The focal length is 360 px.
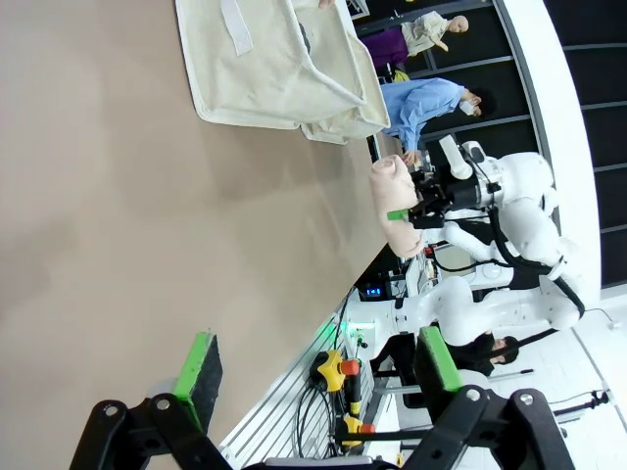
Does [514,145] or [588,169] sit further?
[514,145]

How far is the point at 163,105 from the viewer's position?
1.021 feet

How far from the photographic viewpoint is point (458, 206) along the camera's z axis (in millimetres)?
627

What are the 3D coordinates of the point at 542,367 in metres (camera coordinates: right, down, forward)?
(2.199, 1.220, 2.763)

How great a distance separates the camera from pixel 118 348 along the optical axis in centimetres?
23.0

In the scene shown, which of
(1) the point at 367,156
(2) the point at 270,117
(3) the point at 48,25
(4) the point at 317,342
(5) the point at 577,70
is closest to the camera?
(3) the point at 48,25

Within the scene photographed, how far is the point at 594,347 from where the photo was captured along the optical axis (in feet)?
8.70

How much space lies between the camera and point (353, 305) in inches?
44.16

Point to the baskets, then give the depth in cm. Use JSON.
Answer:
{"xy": [275, 68], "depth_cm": 32.4}

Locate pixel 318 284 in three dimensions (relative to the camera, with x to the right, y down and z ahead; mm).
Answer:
(10, 73, 588)

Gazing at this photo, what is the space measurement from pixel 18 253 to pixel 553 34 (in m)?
4.71

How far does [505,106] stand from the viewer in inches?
141.48

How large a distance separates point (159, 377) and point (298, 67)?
1.019 feet

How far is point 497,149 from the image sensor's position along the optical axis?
148.43 inches

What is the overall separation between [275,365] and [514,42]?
448.3 centimetres

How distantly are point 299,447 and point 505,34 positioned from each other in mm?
4573

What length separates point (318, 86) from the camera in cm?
36.9

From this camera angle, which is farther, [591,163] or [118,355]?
[591,163]
